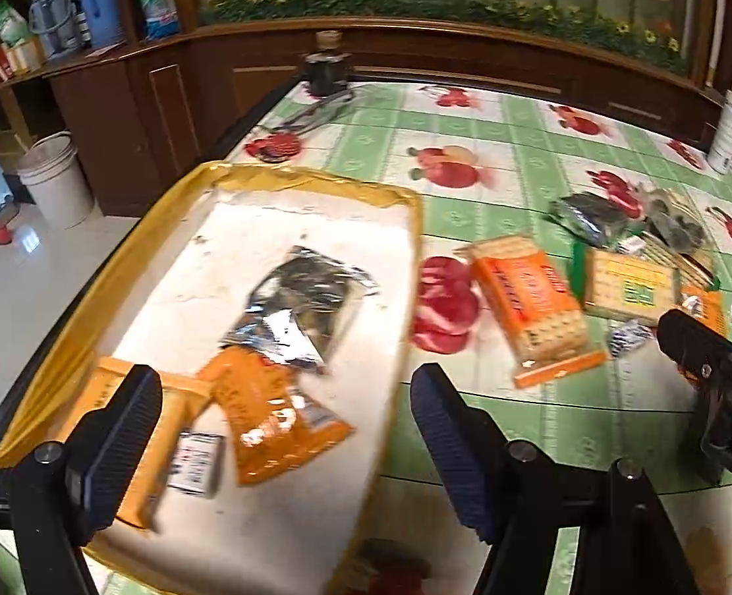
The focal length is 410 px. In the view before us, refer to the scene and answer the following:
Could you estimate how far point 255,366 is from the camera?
217 mm

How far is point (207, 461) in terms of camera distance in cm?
18.3

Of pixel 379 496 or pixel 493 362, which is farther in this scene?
pixel 493 362

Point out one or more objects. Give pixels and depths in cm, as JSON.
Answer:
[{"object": "silver packet", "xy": [299, 305], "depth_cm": 23.6}, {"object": "yellow-rimmed tray", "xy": [391, 305], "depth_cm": 27.4}]

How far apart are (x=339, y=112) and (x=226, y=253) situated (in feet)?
0.932

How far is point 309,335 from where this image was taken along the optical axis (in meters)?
0.225

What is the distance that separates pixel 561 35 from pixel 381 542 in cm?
135.1

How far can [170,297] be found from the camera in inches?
10.55

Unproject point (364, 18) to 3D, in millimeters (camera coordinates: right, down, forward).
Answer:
(35, -822, 1006)

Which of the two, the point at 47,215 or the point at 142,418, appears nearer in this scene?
the point at 142,418

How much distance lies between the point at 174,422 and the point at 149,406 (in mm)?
116

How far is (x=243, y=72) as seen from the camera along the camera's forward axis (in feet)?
3.785

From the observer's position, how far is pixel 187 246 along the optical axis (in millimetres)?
302

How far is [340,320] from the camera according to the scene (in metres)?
0.247

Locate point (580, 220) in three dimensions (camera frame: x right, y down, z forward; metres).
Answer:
(0.185, -0.059, 0.305)

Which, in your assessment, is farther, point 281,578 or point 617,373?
point 617,373

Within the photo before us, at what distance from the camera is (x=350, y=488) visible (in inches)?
7.61

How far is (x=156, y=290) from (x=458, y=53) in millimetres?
1145
